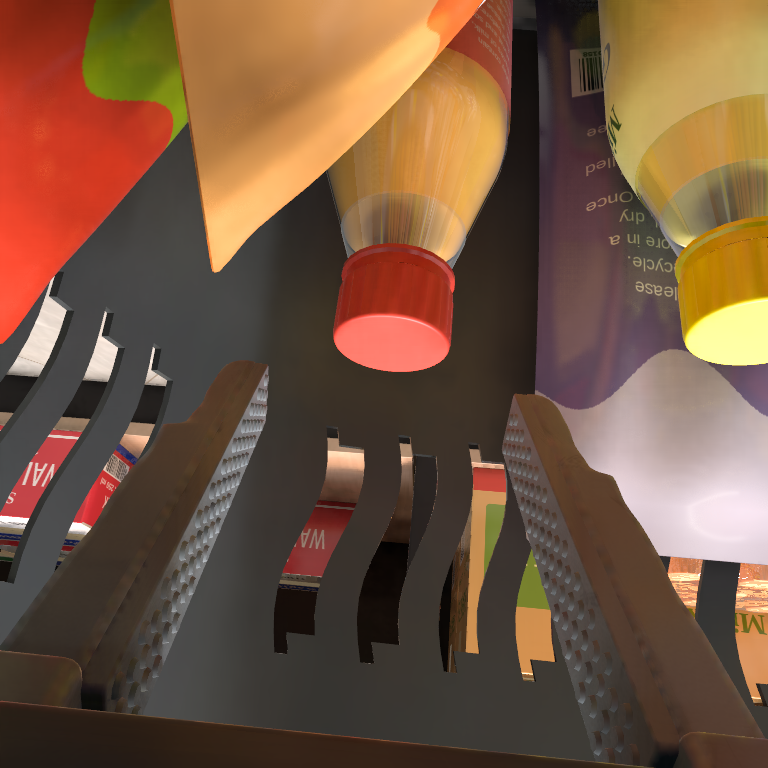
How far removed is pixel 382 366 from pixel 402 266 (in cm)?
3.3

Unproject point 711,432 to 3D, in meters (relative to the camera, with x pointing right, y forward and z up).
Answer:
(0.099, 0.196, -0.015)

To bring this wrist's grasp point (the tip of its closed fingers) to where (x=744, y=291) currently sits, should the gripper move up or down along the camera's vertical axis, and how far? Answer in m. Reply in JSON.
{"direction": "up", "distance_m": 0.027}

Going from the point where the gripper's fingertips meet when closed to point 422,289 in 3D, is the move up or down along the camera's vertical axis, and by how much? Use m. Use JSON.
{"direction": "up", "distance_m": 0.031}

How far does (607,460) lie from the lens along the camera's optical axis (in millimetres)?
199

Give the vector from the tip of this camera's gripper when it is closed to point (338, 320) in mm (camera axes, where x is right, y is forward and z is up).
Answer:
(-13, 6, 23)

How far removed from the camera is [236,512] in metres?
0.22

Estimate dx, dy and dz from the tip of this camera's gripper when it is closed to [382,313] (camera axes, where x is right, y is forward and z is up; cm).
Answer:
(-0.1, -0.2, 2.4)

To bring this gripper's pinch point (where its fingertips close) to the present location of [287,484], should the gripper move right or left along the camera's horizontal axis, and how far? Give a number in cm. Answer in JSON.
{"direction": "left", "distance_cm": 3.6}

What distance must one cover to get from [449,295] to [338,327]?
0.03m

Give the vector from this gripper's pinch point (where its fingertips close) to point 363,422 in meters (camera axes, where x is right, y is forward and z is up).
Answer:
(-0.009, 0.077, -0.009)

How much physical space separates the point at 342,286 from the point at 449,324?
3.2 cm

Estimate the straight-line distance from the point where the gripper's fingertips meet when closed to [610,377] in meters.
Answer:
0.08

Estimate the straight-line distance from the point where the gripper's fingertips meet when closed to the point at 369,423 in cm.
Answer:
7.8

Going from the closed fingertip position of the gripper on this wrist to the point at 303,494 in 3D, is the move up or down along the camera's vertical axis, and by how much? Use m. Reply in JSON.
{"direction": "down", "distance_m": 0.034}

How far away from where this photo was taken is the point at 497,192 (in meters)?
0.29

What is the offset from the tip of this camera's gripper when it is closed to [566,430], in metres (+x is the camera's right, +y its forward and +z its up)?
(0.041, -0.019, -0.005)

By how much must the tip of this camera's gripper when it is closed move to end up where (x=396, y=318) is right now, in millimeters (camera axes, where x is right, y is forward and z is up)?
(2, -2, 23)

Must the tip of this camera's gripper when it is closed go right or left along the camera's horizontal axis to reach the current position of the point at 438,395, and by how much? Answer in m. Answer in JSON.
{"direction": "right", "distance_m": 0.020}

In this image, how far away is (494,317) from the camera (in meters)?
0.26
